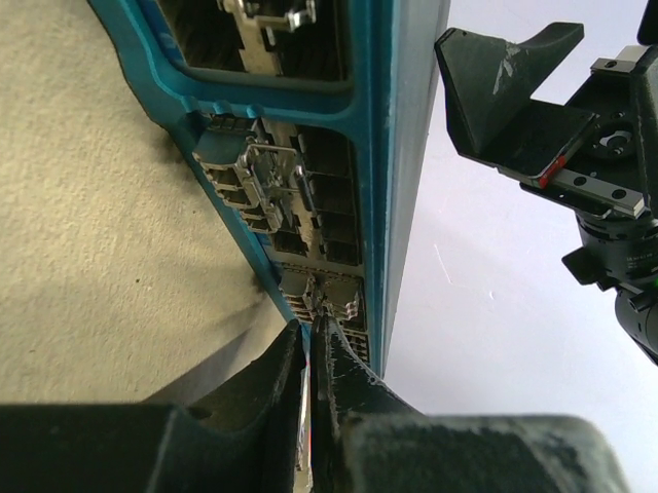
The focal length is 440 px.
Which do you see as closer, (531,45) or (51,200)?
(51,200)

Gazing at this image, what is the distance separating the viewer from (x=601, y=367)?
1.932ft

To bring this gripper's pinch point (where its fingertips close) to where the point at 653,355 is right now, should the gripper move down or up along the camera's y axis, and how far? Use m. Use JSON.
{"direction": "down", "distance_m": 0.053}

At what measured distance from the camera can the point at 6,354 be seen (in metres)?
0.058

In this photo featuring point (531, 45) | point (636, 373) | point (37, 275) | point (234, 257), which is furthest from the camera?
point (636, 373)

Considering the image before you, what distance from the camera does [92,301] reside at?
0.236 feet

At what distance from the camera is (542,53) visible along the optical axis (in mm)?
243

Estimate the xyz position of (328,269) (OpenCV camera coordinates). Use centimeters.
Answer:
(0.0, 0.7, 12.6)

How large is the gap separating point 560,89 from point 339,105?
656 millimetres

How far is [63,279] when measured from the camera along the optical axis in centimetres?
6.5

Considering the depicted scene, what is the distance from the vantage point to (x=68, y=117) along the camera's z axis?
2.40 inches

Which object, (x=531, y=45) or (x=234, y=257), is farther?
(x=531, y=45)

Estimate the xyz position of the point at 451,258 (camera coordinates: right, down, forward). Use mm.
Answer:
(177, 17, 632)

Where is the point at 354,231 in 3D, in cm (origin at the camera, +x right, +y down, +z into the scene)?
(0.6, -0.3, 10.4)

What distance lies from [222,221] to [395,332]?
56.7 centimetres

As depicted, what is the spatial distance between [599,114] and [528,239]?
15.58 inches

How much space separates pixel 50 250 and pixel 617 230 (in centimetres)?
28.5

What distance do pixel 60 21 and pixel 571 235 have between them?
0.654m

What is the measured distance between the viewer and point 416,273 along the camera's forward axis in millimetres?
643

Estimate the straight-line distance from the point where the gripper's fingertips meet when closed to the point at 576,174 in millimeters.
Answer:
167

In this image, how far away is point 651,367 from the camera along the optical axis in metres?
0.576

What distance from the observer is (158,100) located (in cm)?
7.2

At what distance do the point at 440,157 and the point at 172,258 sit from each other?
1.936ft

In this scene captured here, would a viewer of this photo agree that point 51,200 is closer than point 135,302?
Yes

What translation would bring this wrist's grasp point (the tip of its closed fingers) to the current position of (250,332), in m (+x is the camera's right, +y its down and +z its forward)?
(-0.021, 0.004, 0.002)

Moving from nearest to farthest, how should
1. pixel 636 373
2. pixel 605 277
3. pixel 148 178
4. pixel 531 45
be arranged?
pixel 148 178 < pixel 531 45 < pixel 605 277 < pixel 636 373

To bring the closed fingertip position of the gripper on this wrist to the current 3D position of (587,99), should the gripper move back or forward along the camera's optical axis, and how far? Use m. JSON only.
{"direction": "forward", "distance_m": 0.107}
